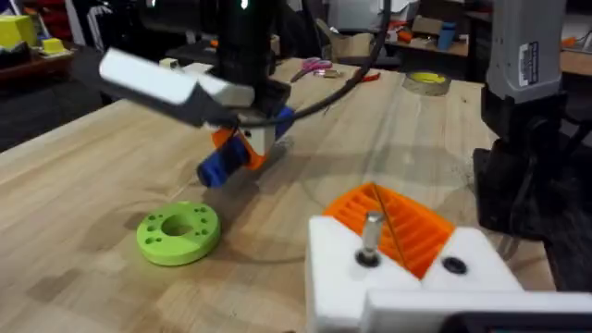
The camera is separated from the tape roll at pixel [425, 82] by 777mm.
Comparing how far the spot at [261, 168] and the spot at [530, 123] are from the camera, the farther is the spot at [261, 168].
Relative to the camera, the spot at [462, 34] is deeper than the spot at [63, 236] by 1583mm.
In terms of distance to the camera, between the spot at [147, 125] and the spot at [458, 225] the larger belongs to the spot at [147, 125].
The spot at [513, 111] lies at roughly 378mm from the camera.
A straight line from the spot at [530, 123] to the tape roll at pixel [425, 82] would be 426mm long.
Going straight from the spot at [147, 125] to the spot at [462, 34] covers 1976mm.
